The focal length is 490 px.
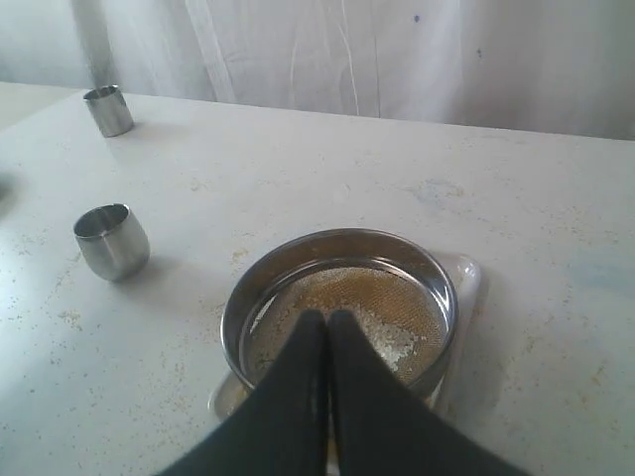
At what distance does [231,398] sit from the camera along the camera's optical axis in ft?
1.421

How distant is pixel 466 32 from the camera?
744mm

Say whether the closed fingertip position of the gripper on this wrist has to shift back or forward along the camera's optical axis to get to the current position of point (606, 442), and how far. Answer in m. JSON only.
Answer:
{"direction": "forward", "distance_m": 0.238}

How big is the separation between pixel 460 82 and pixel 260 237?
42.7 cm

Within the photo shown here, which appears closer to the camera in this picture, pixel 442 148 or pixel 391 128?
pixel 442 148

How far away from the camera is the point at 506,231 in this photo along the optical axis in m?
0.554

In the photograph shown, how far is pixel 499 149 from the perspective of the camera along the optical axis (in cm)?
69.0

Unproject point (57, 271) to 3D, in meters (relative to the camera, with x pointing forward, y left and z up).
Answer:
(0.630, 0.331, -0.068)

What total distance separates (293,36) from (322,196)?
0.395m

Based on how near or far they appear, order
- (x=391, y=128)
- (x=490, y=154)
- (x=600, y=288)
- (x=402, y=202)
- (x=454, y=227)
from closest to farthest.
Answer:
(x=600, y=288) < (x=454, y=227) < (x=402, y=202) < (x=490, y=154) < (x=391, y=128)

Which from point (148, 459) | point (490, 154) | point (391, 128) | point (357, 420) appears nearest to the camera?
point (357, 420)

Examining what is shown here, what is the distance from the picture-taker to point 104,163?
86.8 cm

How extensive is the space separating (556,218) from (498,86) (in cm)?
29.4

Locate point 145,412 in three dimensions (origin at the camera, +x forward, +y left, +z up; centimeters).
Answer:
(44.1, 15.3, -17.3)

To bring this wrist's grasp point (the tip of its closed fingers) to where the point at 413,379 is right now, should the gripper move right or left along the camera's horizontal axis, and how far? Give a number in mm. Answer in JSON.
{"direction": "right", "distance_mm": 78}

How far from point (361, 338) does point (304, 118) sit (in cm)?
81.4

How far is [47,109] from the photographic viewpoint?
45.21 inches

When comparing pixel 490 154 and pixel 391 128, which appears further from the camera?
pixel 391 128

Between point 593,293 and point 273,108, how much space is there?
0.656 m

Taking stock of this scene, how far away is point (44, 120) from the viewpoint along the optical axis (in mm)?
1094

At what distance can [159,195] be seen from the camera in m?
0.747

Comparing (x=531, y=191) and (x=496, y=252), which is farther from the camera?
(x=531, y=191)

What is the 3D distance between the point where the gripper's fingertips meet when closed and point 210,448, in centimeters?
5.6

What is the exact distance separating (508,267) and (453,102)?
0.397 meters

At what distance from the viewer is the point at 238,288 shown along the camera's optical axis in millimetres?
465

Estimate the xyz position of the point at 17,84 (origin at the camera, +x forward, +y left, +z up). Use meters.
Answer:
(1.358, 0.823, 0.367)

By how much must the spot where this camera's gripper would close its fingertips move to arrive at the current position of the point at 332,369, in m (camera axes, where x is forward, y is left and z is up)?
(-0.030, -0.001, 0.006)
